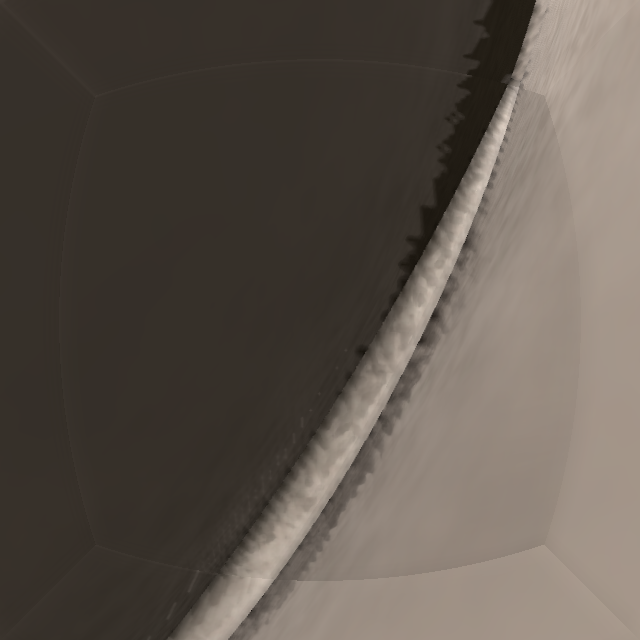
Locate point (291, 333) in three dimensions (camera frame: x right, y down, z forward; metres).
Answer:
(-0.015, 0.007, 0.179)

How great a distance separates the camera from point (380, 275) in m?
0.370

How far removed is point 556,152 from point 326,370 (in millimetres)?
306

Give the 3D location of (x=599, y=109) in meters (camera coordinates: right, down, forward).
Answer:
(0.150, -0.113, 0.107)

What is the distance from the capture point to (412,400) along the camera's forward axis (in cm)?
35.6

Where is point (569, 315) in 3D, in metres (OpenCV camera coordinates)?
(0.083, -0.001, 0.089)

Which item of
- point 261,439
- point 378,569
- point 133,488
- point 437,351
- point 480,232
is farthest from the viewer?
point 480,232

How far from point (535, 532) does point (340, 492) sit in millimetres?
507

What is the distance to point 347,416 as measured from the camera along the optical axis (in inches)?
27.31

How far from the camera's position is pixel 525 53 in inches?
73.45

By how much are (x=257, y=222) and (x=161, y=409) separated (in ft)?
0.213

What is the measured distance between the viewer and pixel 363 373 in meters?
0.744

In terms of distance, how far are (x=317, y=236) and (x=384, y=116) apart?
2.68 inches

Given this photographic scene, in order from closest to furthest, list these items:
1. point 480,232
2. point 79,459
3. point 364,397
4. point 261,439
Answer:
1. point 79,459
2. point 261,439
3. point 480,232
4. point 364,397

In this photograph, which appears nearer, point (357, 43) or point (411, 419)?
point (357, 43)

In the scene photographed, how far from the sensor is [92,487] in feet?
0.241

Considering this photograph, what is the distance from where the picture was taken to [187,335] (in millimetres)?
90

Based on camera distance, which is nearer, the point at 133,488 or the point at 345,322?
the point at 133,488

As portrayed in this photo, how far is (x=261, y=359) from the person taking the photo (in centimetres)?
15.6

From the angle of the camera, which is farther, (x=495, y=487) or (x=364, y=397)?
(x=364, y=397)

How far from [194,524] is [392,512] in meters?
0.136

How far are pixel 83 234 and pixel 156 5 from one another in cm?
4.0

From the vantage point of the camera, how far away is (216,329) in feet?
0.340
